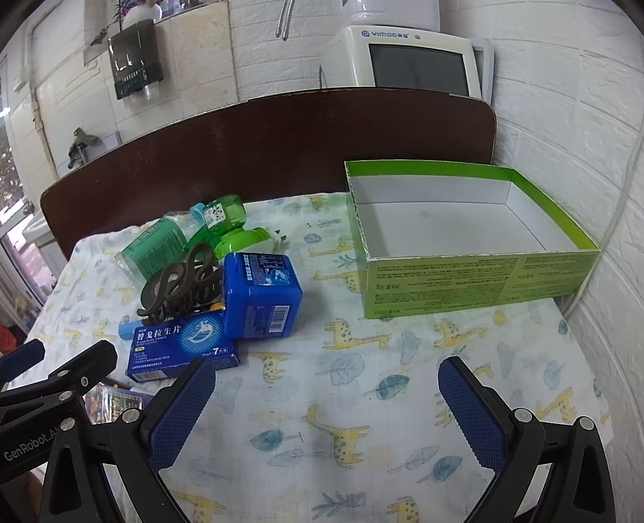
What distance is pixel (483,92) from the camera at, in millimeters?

About 314 millimeters.

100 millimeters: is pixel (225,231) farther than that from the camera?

Yes.

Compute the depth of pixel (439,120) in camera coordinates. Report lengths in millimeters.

Maybe 310 millimeters.

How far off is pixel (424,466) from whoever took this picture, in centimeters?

I'd say 12.5 centimeters.

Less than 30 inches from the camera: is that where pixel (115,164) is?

Yes.

